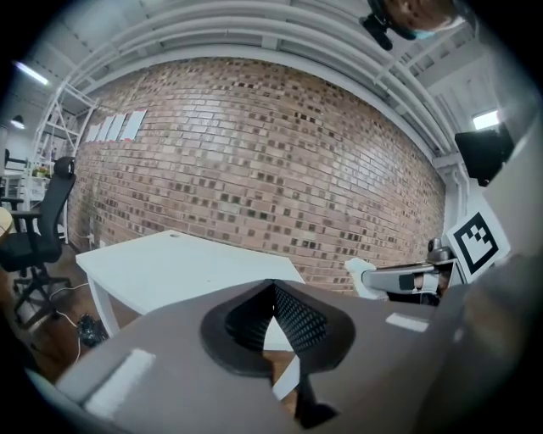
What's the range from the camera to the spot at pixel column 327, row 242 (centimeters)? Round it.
86 cm
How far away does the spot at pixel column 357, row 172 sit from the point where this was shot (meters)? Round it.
0.87 m
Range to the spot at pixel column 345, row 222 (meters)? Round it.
0.87 m
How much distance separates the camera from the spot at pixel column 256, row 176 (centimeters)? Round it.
78 cm
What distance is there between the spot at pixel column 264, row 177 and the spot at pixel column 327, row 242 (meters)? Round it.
0.63 m
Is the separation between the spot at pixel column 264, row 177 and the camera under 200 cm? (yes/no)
yes
